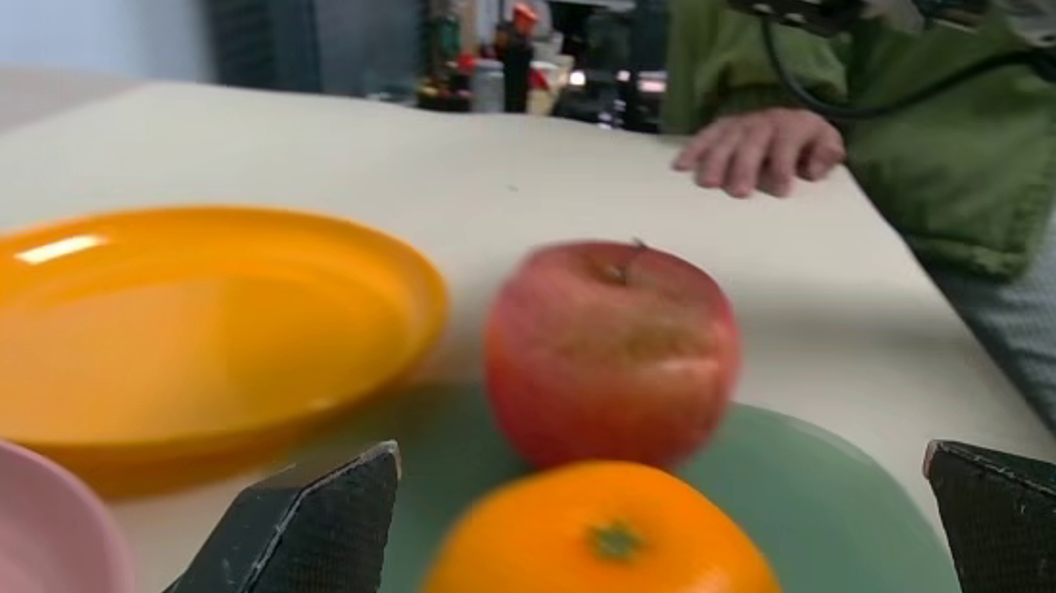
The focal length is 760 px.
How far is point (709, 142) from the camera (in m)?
0.59
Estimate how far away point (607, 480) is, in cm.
15.5
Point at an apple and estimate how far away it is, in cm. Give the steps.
Location: (609, 336)
Edge pixels: (484, 355), (738, 355)
Span in pixels = 738 - 484 = 254 px
Physical span: about 7.2 cm
Distance from the camera = focal length * physical span / span in pixels = 760 * 7.2 / 254 = 21.5 cm
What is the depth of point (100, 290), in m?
0.33
